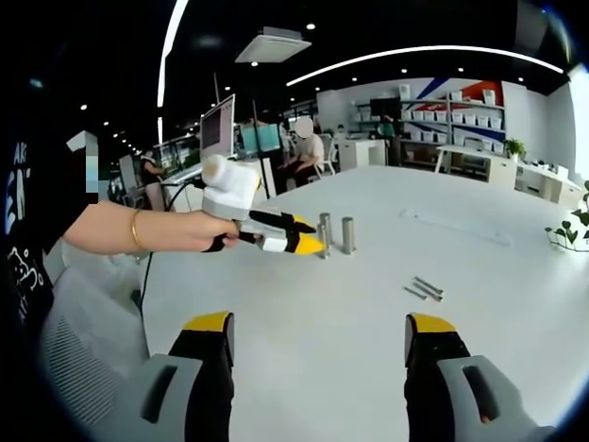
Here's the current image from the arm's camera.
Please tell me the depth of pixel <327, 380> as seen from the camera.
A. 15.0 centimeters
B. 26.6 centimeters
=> A
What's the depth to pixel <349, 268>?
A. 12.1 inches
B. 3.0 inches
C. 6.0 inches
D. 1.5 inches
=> A
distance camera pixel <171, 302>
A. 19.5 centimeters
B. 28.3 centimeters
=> B
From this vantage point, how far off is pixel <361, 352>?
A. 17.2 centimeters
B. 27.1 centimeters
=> A
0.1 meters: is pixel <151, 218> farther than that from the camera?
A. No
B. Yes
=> B
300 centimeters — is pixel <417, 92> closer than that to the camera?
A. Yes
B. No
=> B
